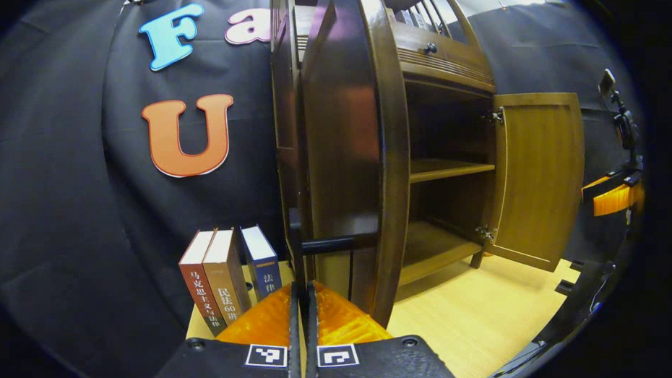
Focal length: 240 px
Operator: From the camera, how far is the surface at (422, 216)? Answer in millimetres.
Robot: ~877 mm
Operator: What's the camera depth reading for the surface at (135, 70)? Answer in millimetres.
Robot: ~451 mm
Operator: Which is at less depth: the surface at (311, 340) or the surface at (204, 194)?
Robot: the surface at (311, 340)
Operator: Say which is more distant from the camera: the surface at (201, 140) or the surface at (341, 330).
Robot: the surface at (201, 140)
